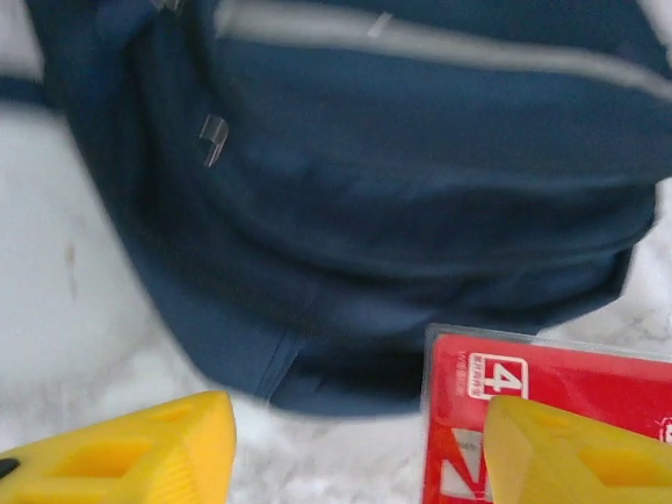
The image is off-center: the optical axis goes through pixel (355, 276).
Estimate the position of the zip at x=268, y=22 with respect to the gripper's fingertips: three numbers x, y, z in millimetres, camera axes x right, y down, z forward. (-31, -117, 60)
